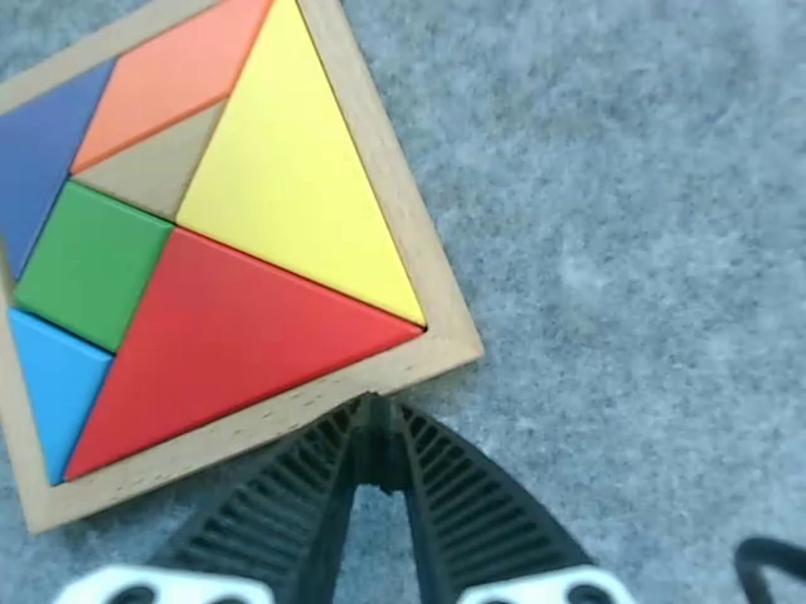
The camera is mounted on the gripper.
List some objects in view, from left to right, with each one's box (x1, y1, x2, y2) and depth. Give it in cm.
- wooden tangram puzzle: [0, 0, 481, 531], 13.9 cm
- dark blue triangle block: [0, 60, 113, 279], 15.2 cm
- dark blue triangle block: [8, 310, 112, 486], 14.2 cm
- green square block: [14, 181, 173, 352], 14.4 cm
- red triangle block: [65, 228, 422, 479], 13.7 cm
- orange parallelogram block: [72, 0, 272, 174], 14.7 cm
- tan wooden triangle block: [73, 102, 225, 221], 14.4 cm
- yellow triangle block: [178, 0, 424, 325], 13.9 cm

